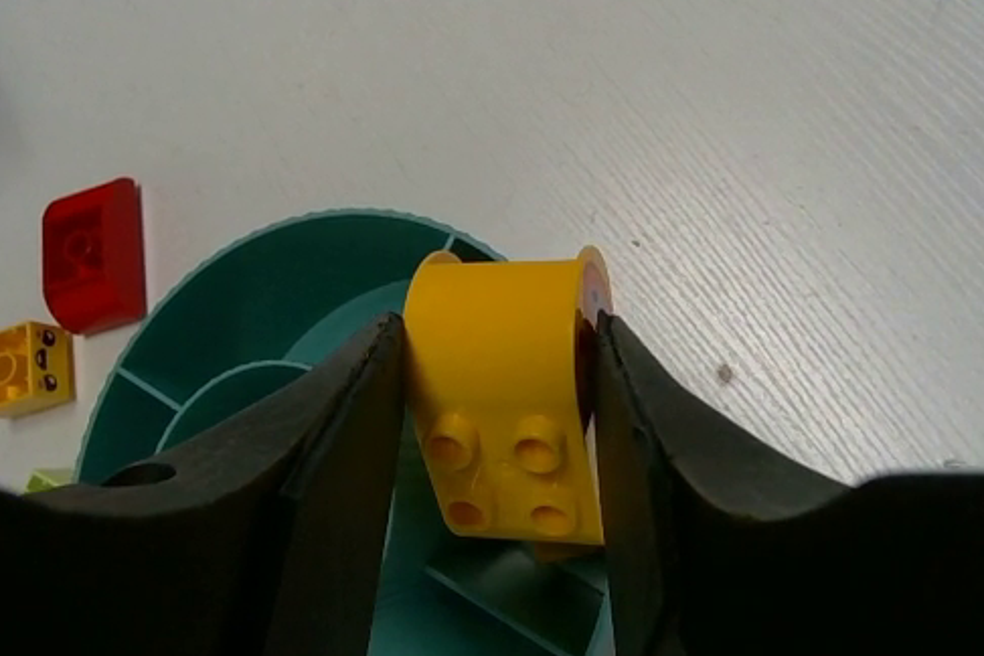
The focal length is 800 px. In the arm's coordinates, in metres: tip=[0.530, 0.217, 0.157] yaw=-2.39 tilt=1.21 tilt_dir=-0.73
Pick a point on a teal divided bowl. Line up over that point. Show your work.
Teal divided bowl: at (486, 628)
Where the gripper would land: (501, 333)
Error right in the picture ≈ -0.017 m
Error up in the picture ≈ -0.058 m
Picture right, in the arm's axes = (cos(yaw), sin(yaw)) = (cos(-2.39), sin(-2.39)) = (-0.731, -0.683)
Picture up, in the arm's axes = (-sin(yaw), cos(yaw)) = (0.683, -0.731)
Move = error right × picture right + error up × picture up = -0.017 × (-0.731, -0.683) + (-0.058) × (0.683, -0.731) = (-0.027, 0.054) m
New position = tip + move = (0.530, 0.217) + (-0.027, 0.054) = (0.503, 0.271) m
Distance to move = √((-0.027)² + 0.054²) = 0.060 m
Lined up already (within 0.02 m)? 0.060 ≥ 0.02, so no
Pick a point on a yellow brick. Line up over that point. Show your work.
Yellow brick: at (19, 365)
Where the gripper would land: (501, 333)
Error right in the picture ≈ -0.236 m
Error up in the picture ≈ 0.021 m, after correcting for the viewing angle (in raw pixels, the point is below the landing spot)
Picture right, in the arm's axes = (cos(yaw), sin(yaw)) = (cos(-2.39), sin(-2.39)) = (-0.731, -0.683)
Picture up, in the arm's axes = (-sin(yaw), cos(yaw)) = (0.683, -0.731)
Move = error right × picture right + error up × picture up = -0.236 × (-0.731, -0.683) + 0.021 × (0.683, -0.731) = (0.187, 0.146) m
New position = tip + move = (0.530, 0.217) + (0.187, 0.146) = (0.717, 0.363) m
Distance to move = √(0.187² + 0.146²) = 0.237 m
Lined up already (within 0.02 m)? 0.237 ≥ 0.02, so no
